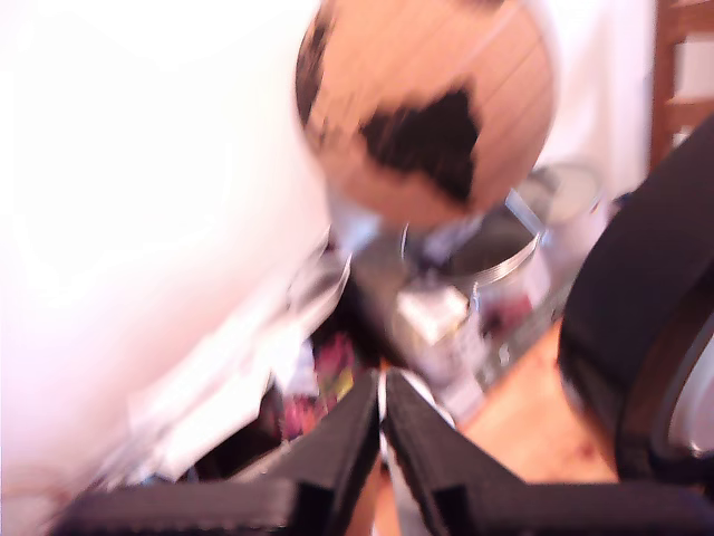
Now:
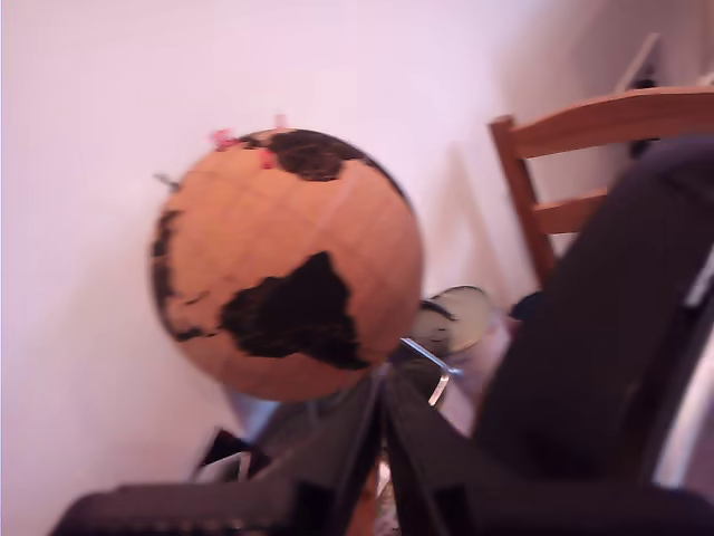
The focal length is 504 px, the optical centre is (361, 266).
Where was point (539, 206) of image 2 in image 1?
[673, 100]
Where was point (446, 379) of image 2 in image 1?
[534, 246]
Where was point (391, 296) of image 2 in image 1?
[513, 147]
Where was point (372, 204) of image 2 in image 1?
[521, 51]
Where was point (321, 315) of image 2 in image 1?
[447, 149]
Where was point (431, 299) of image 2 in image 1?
[537, 171]
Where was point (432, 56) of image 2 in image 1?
out of view
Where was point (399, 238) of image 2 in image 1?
[537, 92]
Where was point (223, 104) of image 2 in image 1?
out of view
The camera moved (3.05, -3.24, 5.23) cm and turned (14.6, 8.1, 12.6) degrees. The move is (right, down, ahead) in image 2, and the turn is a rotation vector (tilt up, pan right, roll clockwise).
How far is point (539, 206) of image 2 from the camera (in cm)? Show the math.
Match in image 1: (673, 100)
Lens distortion: small
With the camera's turn undone = (673, 100) rotated by (-14.6, -8.1, -12.6) degrees = (543, 191)
Shift in y = 191 - 206 = -15 px
Pixels from centre = 191 - 266 = -75 px
Depth = (focal length × move down - pixels from centre × move ahead) / shift = (504 × (-3.24) - (-75) × 5.23) / (-15) = (-1632.96 - (-392.25)) / (-15) = -1240.71 / (-15) = 82.7 cm
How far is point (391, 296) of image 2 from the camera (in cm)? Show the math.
Match in image 1: (513, 147)
Lens distortion: small
With the camera's turn undone = (513, 147) rotated by (-14.6, -8.1, -12.6) degrees = (421, 258)
Shift in y = 258 - 296 = -38 px
Pixels from centre = 258 - 266 = -8 px
Depth = (focal length × move down - pixels from centre × move ahead) / shift = (504 × (-3.24) - (-8) × 5.23) / (-38) = (-1632.96 - (-41.84)) / (-38) = -1591.12 / (-38) = 41.9 cm
